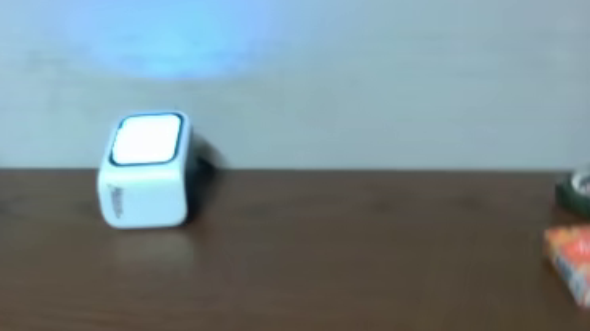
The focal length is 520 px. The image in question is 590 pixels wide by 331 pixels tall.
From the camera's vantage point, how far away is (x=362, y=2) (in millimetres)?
543

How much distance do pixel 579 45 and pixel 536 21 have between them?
0.169 ft

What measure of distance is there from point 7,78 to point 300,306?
0.48 meters

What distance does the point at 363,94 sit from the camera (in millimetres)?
584

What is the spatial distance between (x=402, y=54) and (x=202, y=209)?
0.893ft

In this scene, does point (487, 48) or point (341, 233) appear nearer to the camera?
point (341, 233)

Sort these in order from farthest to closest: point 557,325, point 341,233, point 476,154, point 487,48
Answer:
point 476,154 > point 487,48 > point 341,233 > point 557,325

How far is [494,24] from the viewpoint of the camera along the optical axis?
535mm

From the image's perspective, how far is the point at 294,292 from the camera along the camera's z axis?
1.384 ft

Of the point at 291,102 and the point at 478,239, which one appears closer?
the point at 478,239

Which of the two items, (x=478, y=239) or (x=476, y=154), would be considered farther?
(x=476, y=154)

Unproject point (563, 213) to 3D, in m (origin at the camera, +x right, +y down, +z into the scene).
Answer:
(0.269, 0.048, 0.514)

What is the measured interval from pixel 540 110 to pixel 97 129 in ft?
1.71

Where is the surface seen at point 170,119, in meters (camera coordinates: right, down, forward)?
(-0.136, -0.049, 0.566)

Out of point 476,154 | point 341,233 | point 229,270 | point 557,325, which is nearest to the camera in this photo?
point 557,325

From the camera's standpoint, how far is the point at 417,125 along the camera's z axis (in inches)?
23.30

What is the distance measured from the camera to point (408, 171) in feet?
2.03

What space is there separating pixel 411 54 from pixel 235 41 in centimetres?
19.1

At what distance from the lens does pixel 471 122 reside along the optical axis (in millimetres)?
582

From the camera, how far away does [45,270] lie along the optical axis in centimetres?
47.0

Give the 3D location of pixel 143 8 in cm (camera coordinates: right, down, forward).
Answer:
(-16.6, -17.1, 57.6)

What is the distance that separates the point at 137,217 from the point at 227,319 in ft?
0.57

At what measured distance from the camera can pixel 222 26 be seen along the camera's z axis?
57.3cm
